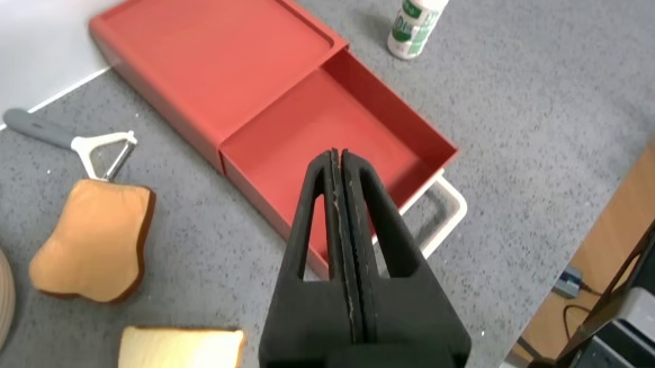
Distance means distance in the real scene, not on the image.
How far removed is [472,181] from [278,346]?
431 mm

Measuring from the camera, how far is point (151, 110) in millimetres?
427

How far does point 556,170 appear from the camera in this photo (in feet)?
1.579

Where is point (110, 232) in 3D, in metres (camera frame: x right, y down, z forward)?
(-0.210, 0.047, 0.341)

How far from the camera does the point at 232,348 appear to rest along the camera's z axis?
1.066 ft

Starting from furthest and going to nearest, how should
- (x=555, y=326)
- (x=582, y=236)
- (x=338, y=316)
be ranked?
(x=555, y=326) > (x=582, y=236) > (x=338, y=316)

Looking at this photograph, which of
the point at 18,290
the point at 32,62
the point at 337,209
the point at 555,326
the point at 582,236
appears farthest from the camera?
the point at 555,326

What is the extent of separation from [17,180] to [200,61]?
23.6 centimetres

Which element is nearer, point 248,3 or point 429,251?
point 429,251

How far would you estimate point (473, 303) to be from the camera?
15.61 inches

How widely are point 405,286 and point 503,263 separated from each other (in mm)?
394

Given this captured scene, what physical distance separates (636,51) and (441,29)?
0.322 m

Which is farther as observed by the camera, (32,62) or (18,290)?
(32,62)

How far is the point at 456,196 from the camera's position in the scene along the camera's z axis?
1.319 feet

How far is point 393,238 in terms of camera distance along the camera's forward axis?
9.4 centimetres

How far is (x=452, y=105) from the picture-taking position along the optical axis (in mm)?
498

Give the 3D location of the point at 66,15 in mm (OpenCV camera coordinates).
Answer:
(-273, -177, 362)

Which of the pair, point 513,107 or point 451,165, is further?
point 513,107

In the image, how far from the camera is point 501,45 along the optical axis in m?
0.557

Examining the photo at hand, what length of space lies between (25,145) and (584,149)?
0.694 metres

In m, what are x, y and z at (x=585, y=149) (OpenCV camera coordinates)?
(0.346, -0.047, 0.502)

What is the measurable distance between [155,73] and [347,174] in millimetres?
335

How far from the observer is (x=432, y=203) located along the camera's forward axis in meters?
0.435
